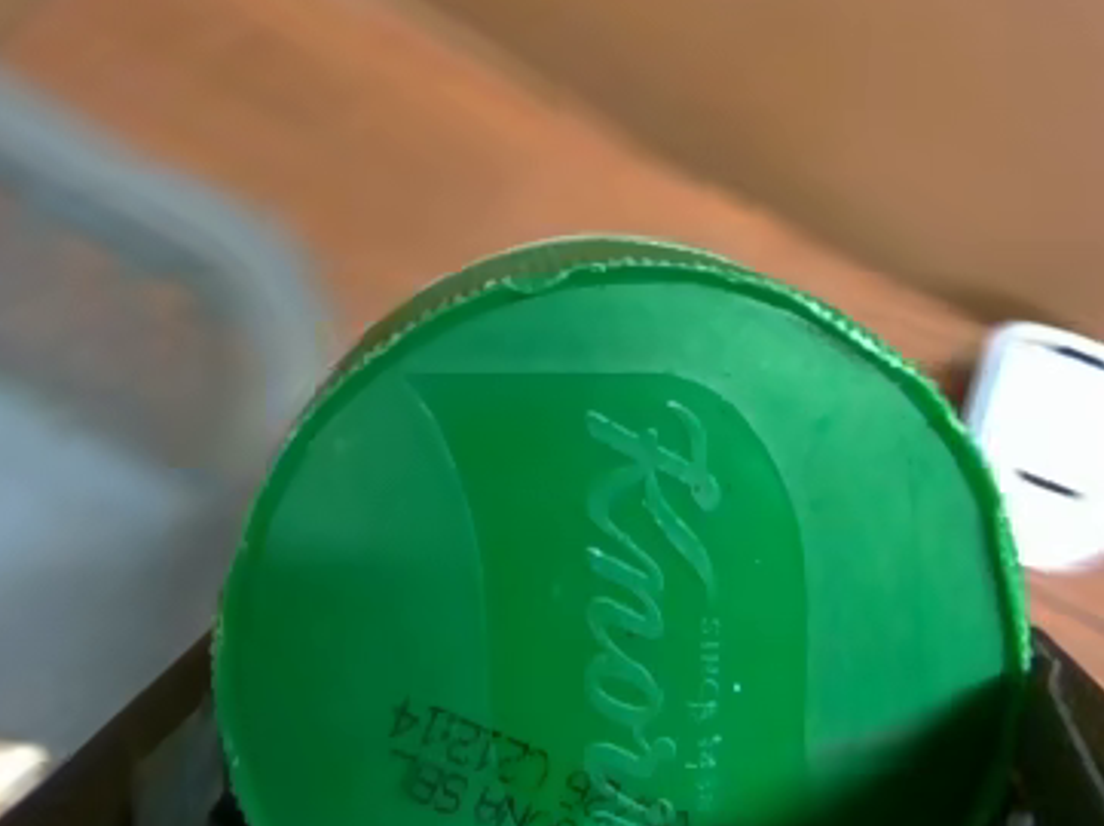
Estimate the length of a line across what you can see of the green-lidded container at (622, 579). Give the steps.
Actual size ≈ 5.9 cm
Edges: (233, 561), (1016, 561)
Apparent size = 1016 - 233 = 783 px
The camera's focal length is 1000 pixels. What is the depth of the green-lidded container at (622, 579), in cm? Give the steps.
Depth = focal length · actual size / apparent size = 1000 · 5.9 / 783 = 7.5 cm
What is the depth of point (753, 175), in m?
0.699
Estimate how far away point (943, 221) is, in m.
0.647
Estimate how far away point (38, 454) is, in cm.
50.1
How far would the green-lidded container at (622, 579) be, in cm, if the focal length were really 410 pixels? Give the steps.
Depth = focal length · actual size / apparent size = 410 · 5.9 / 783 = 3.1 cm
